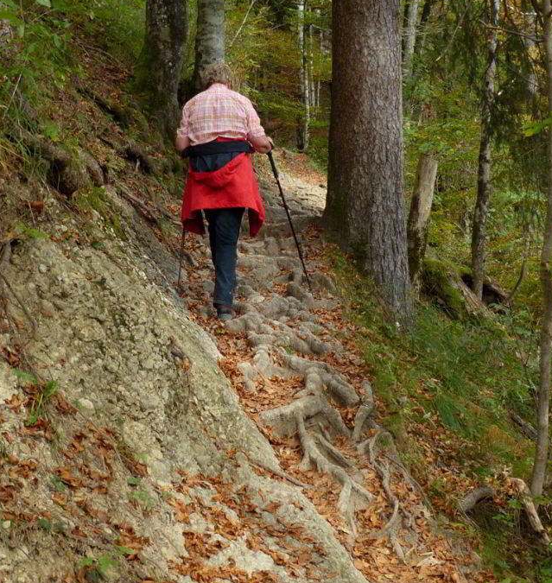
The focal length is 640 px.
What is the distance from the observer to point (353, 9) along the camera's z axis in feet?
24.9

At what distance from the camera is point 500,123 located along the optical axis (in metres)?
7.50

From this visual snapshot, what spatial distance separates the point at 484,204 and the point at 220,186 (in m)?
6.66

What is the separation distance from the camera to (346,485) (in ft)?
15.7

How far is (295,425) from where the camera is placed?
5.29m

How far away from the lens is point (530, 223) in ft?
22.4

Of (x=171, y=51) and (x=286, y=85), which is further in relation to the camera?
(x=286, y=85)

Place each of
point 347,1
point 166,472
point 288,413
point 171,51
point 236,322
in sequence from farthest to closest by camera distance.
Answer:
point 171,51
point 347,1
point 236,322
point 288,413
point 166,472

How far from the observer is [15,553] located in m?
2.69

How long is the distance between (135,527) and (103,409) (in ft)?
3.00

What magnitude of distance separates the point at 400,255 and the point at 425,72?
606 cm

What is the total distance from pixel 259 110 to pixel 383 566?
61.5 feet

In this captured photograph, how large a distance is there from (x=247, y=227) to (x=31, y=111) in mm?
4364

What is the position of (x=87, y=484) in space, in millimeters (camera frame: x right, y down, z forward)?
(-1004, 1027, 3405)

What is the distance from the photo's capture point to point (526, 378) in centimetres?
791

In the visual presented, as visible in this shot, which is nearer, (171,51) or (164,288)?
(164,288)

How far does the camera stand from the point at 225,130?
19.5ft

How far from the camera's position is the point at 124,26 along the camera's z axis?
447 inches

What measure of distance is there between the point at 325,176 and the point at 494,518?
609 inches

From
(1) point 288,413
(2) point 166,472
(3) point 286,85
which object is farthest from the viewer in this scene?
(3) point 286,85

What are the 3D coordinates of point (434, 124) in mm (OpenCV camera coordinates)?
(2573, -2699, 10329)

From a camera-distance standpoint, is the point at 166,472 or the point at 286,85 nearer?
the point at 166,472

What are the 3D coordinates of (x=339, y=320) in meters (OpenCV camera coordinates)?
(0.71, 0.32, 7.15)
